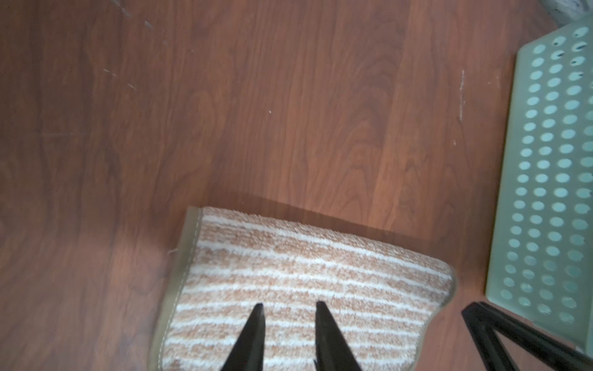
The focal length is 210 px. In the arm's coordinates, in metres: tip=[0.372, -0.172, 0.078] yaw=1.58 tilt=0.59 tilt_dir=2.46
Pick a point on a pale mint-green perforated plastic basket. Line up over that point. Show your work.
Pale mint-green perforated plastic basket: at (534, 186)
Going straight down, the gripper lands at: (260, 262)
Offset right in the picture ≈ 0.308 m
Offset up in the picture ≈ 0.050 m
Picture right, in the arm's axes = (cos(yaw), sin(yaw)) = (cos(1.58), sin(1.58)) = (-0.009, 1.000)
Picture up, in the arm's axes = (-sin(yaw), cos(yaw)) = (-1.000, -0.009)
Move = offset right · picture right + offset up · picture up = 0.308 · (-0.009, 1.000) + 0.050 · (-1.000, -0.009) = (-0.053, 0.308) m
Goal = tip + move = (0.372, -0.172) + (-0.053, 0.308) = (0.319, 0.136) m
Length of the move = √((-0.053)² + 0.308²) = 0.313 m
Already lined up (within 0.02 m)? 0.313 ≥ 0.02, so no
